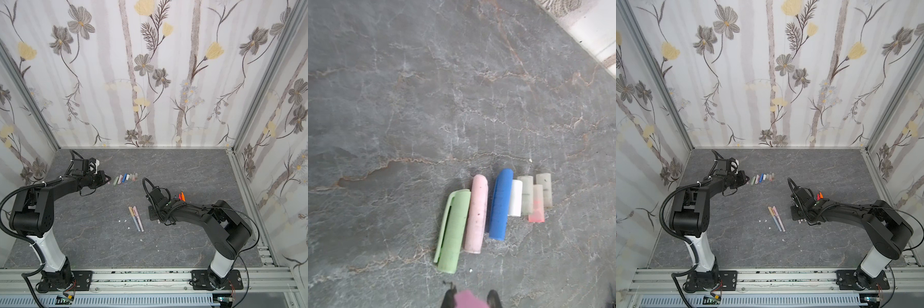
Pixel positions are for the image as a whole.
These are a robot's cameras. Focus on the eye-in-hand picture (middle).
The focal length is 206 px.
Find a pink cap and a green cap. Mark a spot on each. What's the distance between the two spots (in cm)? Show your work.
Pink cap: pixel (477, 213), depth ≈ 16.2 cm
Green cap: pixel (454, 229), depth ≈ 15.1 cm
Offset in the image plane ≈ 2.0 cm
Depth offset = 16.2 - 15.1 = 1.1 cm
Straight-line distance = sqrt(offset in the image plane^2 + depth offset^2) = sqrt(2.0^2 + 1.1^2) = 2.3 cm
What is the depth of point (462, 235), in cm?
15.5
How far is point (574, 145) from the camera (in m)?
0.29
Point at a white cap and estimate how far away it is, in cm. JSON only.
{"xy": [515, 197], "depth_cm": 18.7}
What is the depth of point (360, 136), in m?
0.13
